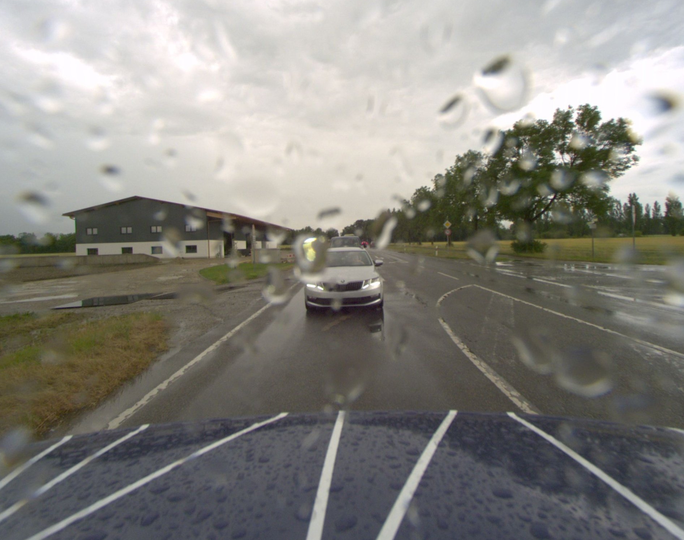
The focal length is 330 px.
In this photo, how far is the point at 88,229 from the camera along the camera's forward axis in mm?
54717

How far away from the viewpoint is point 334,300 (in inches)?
275

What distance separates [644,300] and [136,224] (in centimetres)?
6254

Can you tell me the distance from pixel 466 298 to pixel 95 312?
12224 millimetres

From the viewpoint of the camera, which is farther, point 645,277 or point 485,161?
point 485,161

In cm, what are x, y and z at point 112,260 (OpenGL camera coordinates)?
(-2806, 125, -4026)

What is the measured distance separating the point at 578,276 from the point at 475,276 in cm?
436

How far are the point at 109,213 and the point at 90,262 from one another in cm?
1789

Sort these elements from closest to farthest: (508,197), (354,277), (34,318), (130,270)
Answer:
1. (354,277)
2. (34,318)
3. (508,197)
4. (130,270)

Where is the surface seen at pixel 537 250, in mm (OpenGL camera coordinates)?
(17762, 1851, -29776)

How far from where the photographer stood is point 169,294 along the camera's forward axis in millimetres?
14309

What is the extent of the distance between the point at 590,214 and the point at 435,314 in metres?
24.9

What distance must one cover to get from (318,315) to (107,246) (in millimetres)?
60945

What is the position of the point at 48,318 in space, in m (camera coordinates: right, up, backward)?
(-9.06, -1.48, -10.33)

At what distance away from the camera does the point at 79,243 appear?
54.6 m

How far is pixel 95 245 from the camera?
5460 cm

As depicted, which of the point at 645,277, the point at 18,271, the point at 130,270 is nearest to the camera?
the point at 645,277

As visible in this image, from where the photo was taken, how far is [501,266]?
20098mm

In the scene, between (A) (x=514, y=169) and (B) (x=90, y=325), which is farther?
(A) (x=514, y=169)

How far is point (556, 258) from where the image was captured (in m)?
24.5

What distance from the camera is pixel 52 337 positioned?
7.97m

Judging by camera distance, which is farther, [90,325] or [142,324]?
[90,325]

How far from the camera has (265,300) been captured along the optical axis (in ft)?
33.3
